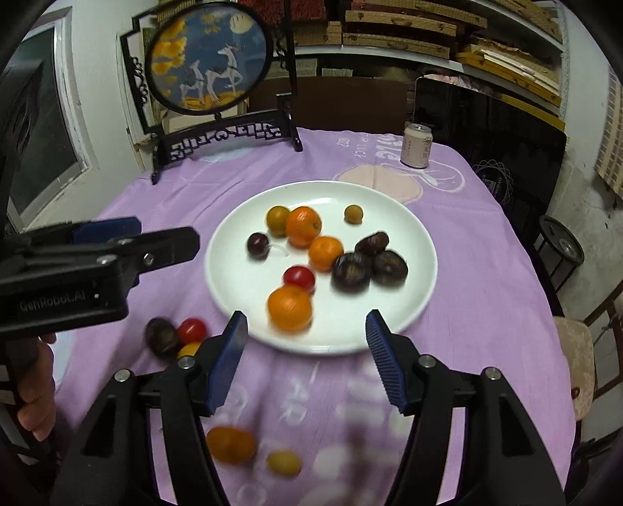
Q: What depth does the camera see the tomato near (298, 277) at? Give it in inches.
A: 8.8
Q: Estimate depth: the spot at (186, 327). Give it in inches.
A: 7.7
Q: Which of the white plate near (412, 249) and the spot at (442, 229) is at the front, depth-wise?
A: white plate near (412, 249)
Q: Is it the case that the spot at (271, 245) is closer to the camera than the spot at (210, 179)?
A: yep
